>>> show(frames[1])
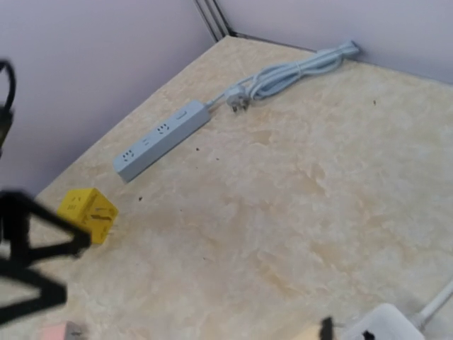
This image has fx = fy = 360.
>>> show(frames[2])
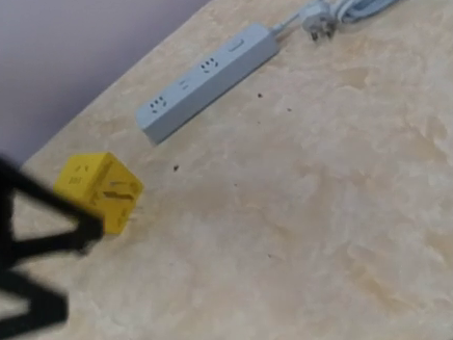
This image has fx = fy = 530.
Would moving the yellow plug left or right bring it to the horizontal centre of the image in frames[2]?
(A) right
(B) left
A
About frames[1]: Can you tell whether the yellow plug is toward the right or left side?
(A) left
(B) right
A
